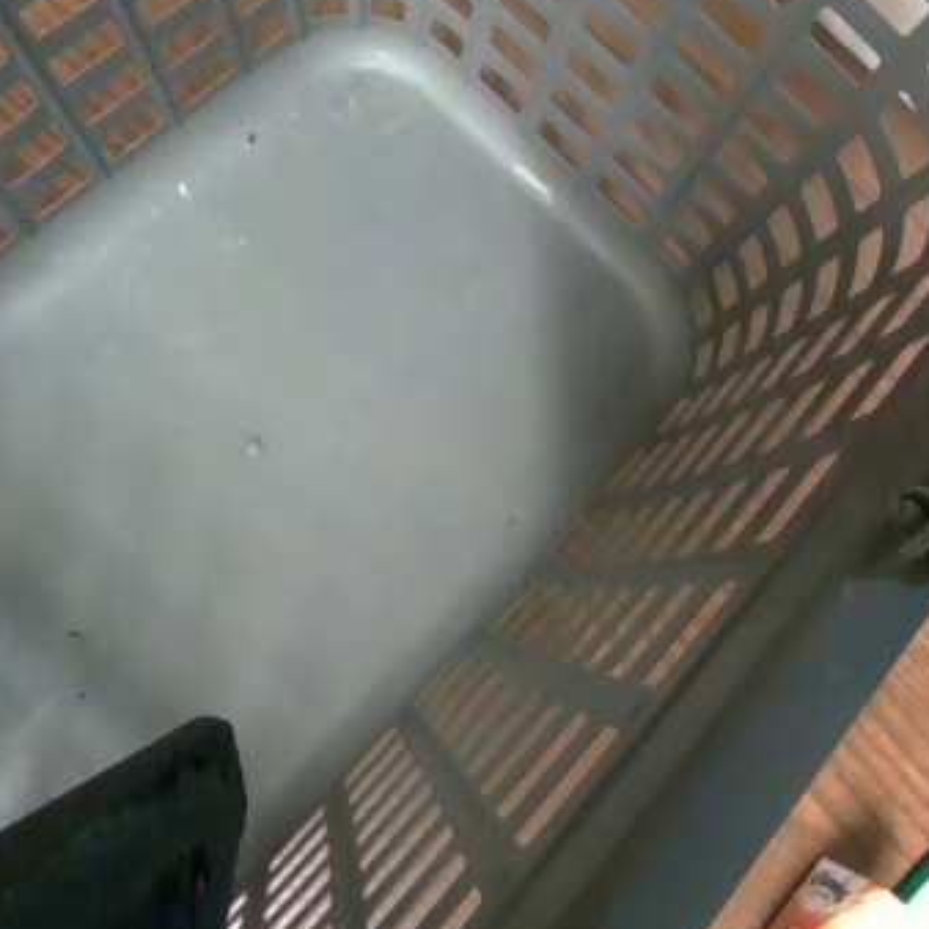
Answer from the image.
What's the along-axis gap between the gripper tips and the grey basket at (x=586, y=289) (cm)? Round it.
33 centimeters.

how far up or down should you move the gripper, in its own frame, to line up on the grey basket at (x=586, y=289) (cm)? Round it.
4 centimeters down.

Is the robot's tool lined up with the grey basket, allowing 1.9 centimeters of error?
No.

